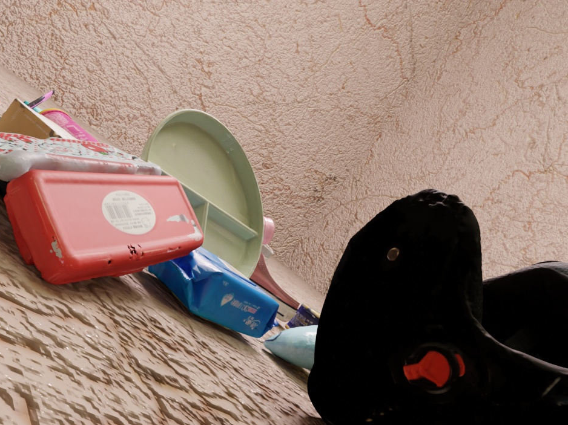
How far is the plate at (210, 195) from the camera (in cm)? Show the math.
Edge pixels: (160, 121), (257, 264)
Real span ≈ 21.0 cm
Span in the image = sqrt((257 - 160)^2 + (264 - 121)^2) = 173 px
Focal length ≈ 560 px
Depth = focal length * real span / span in the image = 560 * 21.0 / 173 = 68.0 cm
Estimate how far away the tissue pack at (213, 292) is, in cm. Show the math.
Edge pixels: (165, 261), (264, 335)
Real span ≈ 12.4 cm
Span in the image = sqrt((264 - 165)^2 + (335 - 261)^2) = 124 px
Depth = focal length * real span / span in the image = 560 * 12.4 / 124 = 56.0 cm
